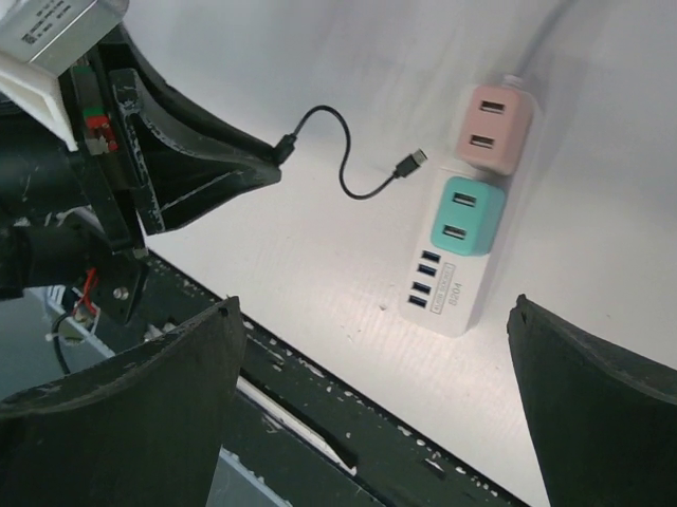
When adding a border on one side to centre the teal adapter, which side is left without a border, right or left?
Left.
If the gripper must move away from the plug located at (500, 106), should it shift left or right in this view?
Left.
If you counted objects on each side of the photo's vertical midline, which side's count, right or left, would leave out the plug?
Left.
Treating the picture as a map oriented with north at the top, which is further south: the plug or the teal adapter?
The teal adapter.
